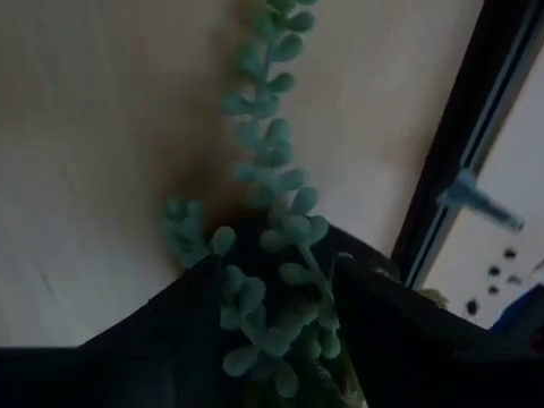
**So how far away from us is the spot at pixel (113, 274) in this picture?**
~136 millimeters

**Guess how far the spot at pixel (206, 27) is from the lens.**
~102 millimeters

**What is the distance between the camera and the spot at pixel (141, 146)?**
~112 millimeters

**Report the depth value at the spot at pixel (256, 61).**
~116 millimeters

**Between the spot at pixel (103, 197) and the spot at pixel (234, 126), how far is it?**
~50 millimeters

